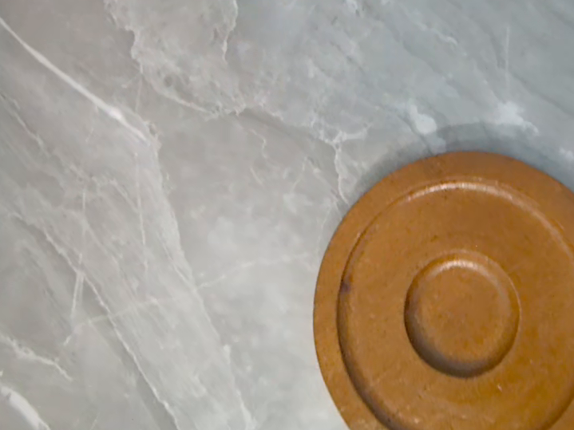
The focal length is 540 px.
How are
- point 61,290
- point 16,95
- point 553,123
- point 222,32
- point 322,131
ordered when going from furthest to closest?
point 16,95
point 61,290
point 222,32
point 322,131
point 553,123

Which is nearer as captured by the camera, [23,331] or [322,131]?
[322,131]

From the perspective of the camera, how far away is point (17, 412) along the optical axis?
0.879 ft

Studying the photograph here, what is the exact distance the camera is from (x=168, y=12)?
0.837 feet

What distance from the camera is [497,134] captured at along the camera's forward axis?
7.44 inches

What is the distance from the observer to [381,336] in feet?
0.63

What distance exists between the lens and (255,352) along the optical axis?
0.733 ft

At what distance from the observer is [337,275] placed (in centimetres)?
20.0

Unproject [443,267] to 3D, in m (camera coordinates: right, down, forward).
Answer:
(0.057, 0.018, 0.187)

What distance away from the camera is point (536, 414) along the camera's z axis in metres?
0.17

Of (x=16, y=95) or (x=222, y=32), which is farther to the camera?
(x=16, y=95)

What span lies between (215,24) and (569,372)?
0.635 feet

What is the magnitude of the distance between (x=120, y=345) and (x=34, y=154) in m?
0.09

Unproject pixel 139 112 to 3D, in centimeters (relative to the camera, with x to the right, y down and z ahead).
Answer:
(-6.0, -4.2, 25.6)

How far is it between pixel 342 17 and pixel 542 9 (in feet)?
0.26

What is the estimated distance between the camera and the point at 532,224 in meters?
0.17

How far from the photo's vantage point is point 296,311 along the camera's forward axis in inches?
8.57

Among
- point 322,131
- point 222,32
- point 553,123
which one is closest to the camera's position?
point 553,123

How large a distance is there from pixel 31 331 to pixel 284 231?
0.12m

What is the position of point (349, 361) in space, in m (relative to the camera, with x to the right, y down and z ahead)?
(0.024, 0.049, 0.197)

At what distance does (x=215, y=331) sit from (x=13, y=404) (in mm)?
99

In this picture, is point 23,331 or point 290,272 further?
point 23,331
